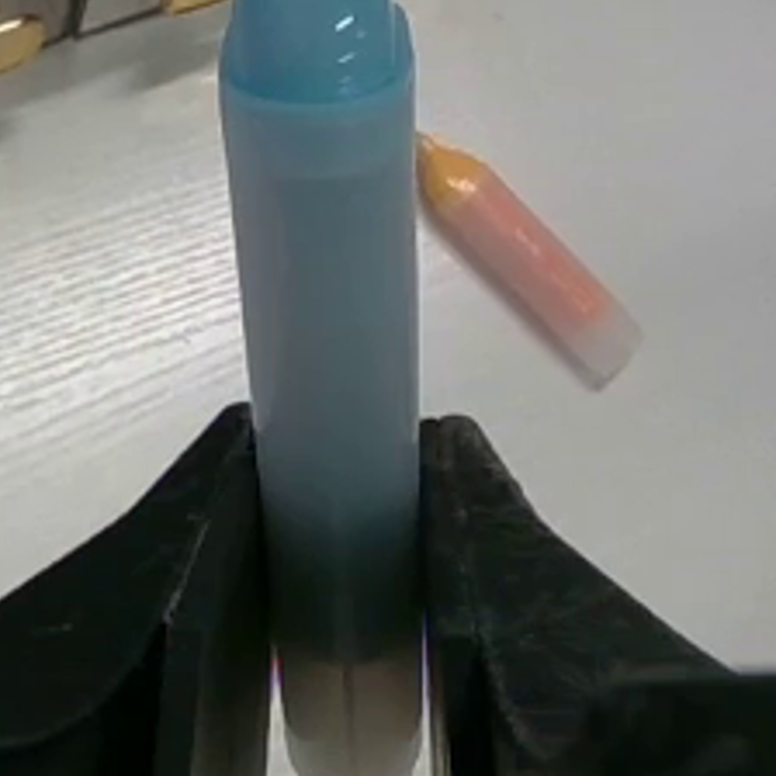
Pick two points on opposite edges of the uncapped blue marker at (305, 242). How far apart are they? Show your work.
Actual size ≈ 1.3 cm
Opposite edges: (236, 244), (412, 241)
Size in pixels = √((412 − 236)² + (244 − 241)²) = 176 px
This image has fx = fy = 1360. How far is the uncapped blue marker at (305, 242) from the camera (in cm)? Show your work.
Depth = focal length × actual size / size in pixels = 1360 × 1.3 / 176 = 10.0 cm
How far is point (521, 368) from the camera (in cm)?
43.2
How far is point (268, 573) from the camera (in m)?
0.096
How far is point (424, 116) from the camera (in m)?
0.455
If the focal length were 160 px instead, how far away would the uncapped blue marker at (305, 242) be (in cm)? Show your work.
Depth = focal length × actual size / size in pixels = 160 × 1.3 / 176 = 1.2 cm
